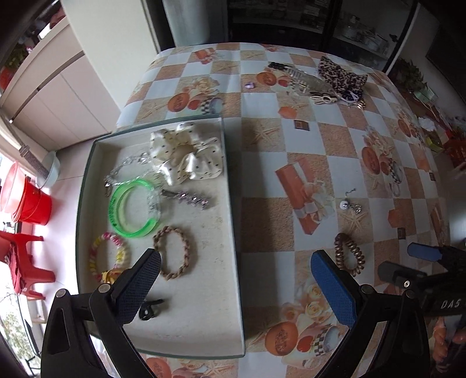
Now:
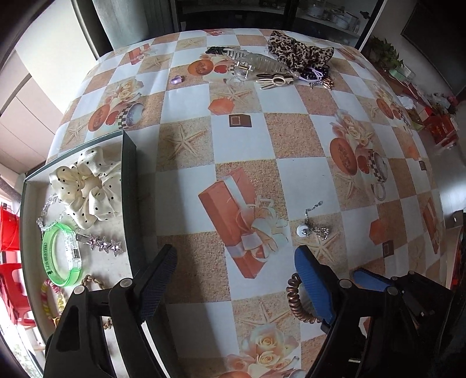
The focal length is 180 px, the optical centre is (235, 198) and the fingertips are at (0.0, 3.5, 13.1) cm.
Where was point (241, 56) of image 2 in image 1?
[300, 75]
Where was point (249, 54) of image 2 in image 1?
[306, 75]
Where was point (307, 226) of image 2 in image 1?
[347, 201]
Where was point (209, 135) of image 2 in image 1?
[281, 132]
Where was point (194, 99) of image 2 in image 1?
[266, 103]
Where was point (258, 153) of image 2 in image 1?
[315, 149]
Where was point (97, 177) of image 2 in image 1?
[192, 145]
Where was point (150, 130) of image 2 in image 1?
[233, 120]
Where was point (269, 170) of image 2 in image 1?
[322, 162]
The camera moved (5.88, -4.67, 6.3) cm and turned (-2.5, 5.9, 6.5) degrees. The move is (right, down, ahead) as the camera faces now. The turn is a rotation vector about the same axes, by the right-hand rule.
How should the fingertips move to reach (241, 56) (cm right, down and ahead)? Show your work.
Match in image 1: (300, 75)
Lens distortion: too large to triangulate
Estimated depth ≈ 21.3 cm
Right of the camera ≈ 1.0 cm
Down from the camera ≈ -21.9 cm
Offset = (right, down, depth) - fingertips = (1.0, -21.9, 21.3) - (0.0, 3.5, 13.1) = (1.0, -25.4, 8.2) cm
If I closed now, would that point be between the fingertips? no
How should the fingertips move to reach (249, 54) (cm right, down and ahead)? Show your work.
Match in image 1: (306, 75)
Lens distortion: too large to triangulate
Estimated depth ≈ 20.1 cm
Right of the camera ≈ 2.1 cm
Down from the camera ≈ -21.2 cm
Offset = (right, down, depth) - fingertips = (2.1, -21.2, 20.1) - (0.0, 3.5, 13.1) = (2.1, -24.7, 7.0) cm
If I closed now, would that point be between the fingertips? no
